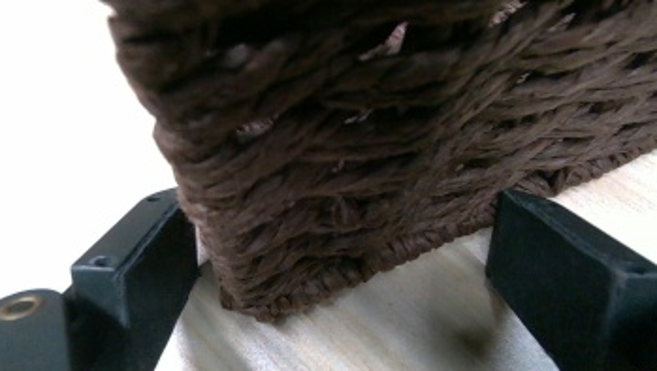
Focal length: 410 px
Question: Give me the range from the camera to the spot at pixel <330, 247>.
(A) 3 centimeters
(B) 7 centimeters
Answer: B

Question: The spot at pixel <430, 125> is how far from the spot at pixel <484, 161>?
(A) 2 centimeters
(B) 3 centimeters
(C) 5 centimeters
Answer: B

Question: Say the depth of the spot at pixel <264, 287>.
(A) 7 centimeters
(B) 4 centimeters
(C) 11 centimeters
Answer: A

Question: What's the distance from my viewpoint to the spot at pixel <25, 134>?
(A) 4 centimeters
(B) 6 centimeters
(C) 12 centimeters
Answer: C

Question: Is the separation between the spot at pixel <484, 161> and the camera under 4.9 centimeters?
(A) No
(B) Yes
Answer: A

Question: Distance of the spot at pixel <430, 125> from the lens?
(A) 2 centimeters
(B) 4 centimeters
Answer: B

Question: How far does the camera sit from the spot at pixel <191, 300>?
(A) 13 centimeters
(B) 18 centimeters
(C) 9 centimeters
(D) 6 centimeters
Answer: C

